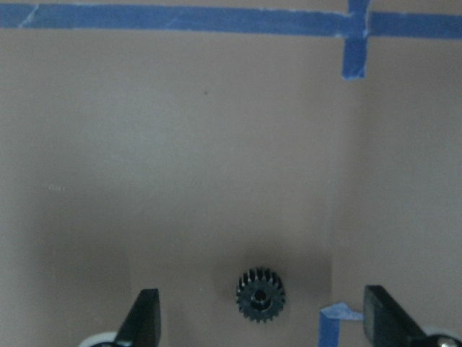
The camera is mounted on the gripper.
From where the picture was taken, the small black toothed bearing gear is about 0.151 m away.
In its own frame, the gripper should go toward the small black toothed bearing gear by 0.000 m right and 0.005 m up.
